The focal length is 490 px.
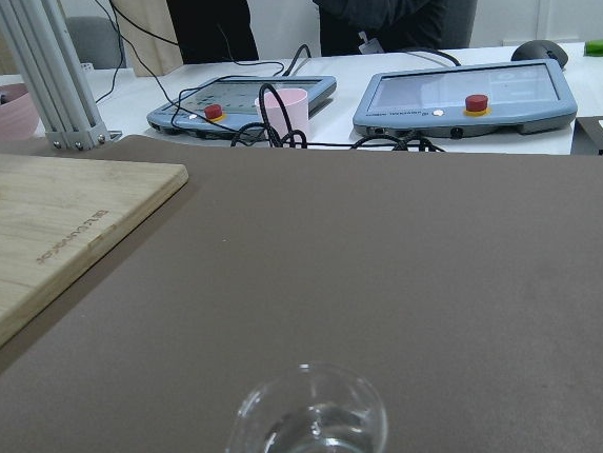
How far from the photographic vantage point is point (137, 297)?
32.2cm

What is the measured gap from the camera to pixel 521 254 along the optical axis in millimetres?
300

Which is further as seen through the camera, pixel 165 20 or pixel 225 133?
pixel 165 20

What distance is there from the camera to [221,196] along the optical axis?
41.9cm

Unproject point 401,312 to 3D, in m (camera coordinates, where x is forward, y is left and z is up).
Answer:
(0.275, -0.056, -0.048)

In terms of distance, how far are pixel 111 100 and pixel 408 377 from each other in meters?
1.045

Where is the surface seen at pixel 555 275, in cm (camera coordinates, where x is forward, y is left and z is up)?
(28.1, -14.6, -2.8)

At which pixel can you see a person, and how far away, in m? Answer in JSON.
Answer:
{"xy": [382, 2], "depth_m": 1.073}

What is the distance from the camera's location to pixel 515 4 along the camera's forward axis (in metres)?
1.978

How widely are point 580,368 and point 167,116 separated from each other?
0.759 metres

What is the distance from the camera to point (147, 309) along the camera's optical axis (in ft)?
1.018

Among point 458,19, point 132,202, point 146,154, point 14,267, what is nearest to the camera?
point 14,267

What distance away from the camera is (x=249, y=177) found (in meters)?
0.441

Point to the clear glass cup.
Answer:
(306, 427)

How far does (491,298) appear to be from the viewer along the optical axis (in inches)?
10.77

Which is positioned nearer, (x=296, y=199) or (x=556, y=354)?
(x=556, y=354)

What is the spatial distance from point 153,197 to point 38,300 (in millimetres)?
125

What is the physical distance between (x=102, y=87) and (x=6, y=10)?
75.8cm

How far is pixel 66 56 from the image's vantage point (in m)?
0.503
